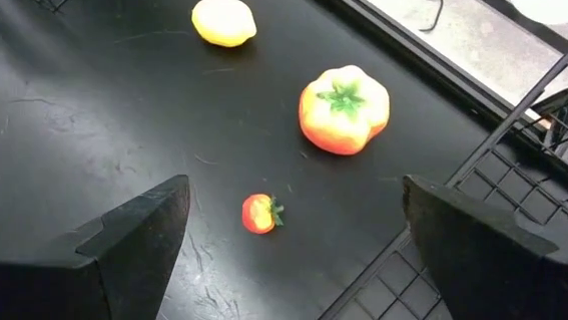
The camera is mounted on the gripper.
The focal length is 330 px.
The horizontal and vertical correction to target the lemon is 6.2 cm to the left and 5.1 cm up.
Relative to the end effector, the small tomato at column 258, row 213 falls on the left.
To reach the big orange tomato at column 344, row 109, the hand has to go right.
The small tomato at column 258, row 213 lies ahead of the gripper tips, along the gripper axis, by 14.6 cm.
Looking down the gripper's axis, the fingertips are behind the big orange tomato at column 344, row 109 by 17.3 cm.
